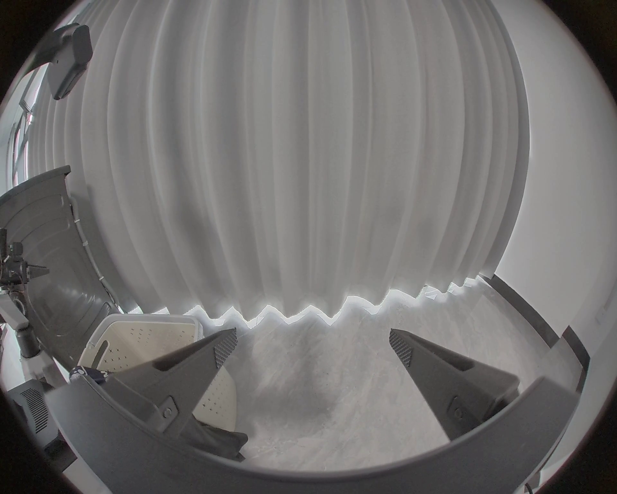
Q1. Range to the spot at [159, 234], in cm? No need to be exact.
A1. 56 centimetres.

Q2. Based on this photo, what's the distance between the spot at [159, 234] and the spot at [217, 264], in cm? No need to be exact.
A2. 29 centimetres.

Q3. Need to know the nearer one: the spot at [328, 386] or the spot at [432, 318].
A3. The spot at [328, 386].

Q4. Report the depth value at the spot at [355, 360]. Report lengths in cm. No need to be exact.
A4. 57 centimetres.

